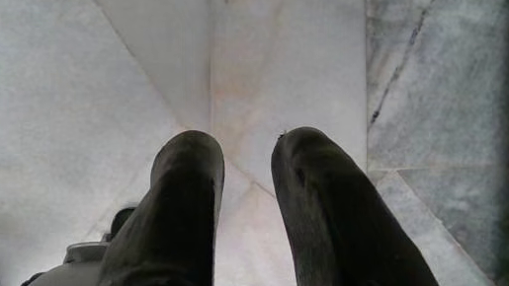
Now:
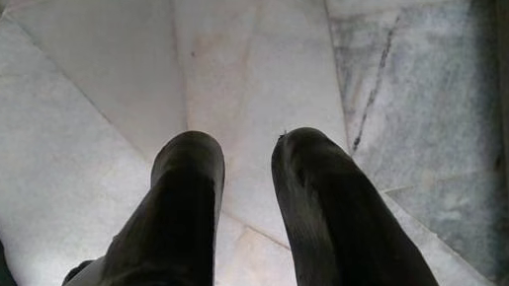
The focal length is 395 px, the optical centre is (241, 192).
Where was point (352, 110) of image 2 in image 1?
[375, 83]
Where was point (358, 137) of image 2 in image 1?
[377, 111]
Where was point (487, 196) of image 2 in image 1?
[498, 191]
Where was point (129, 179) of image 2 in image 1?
[143, 116]
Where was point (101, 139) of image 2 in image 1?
[121, 70]
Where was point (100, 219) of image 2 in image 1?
[107, 151]
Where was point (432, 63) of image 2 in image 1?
[461, 49]
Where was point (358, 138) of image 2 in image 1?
[377, 112]
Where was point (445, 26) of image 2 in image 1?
[479, 14]
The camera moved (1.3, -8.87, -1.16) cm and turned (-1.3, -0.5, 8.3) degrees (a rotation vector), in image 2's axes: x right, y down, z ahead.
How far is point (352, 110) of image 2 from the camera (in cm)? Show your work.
Same point in image 1: (375, 83)
Lens distortion: small
Corrected for the turn = (375, 83) rotated by (1.3, 0.5, -8.3) degrees = (362, 54)
Parallax in y = 54 - 110 = -56 px
Pixels from centre = 54 - 192 = -138 px
Depth = (focal length * move down - pixels from centre * move ahead) / parallax = (395 * (-8.87) - (-138) * (-1.16)) / (-56) = (-3503.65 - 160.08) / (-56) = -3663.73 / (-56) = 65.4 cm
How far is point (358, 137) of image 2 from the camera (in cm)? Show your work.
Same point in image 1: (377, 111)
Lens distortion: small
Corrected for the turn = (377, 111) rotated by (1.3, 0.5, -8.3) degrees = (368, 82)
Parallax in y = 82 - 137 = -55 px
Pixels from centre = 82 - 192 = -110 px
Depth = (focal length * move down - pixels from centre * move ahead) / parallax = (395 * (-8.87) - (-110) * (-1.16)) / (-55) = (-3503.65 - 127.6) / (-55) = -3631.25 / (-55) = 66.0 cm
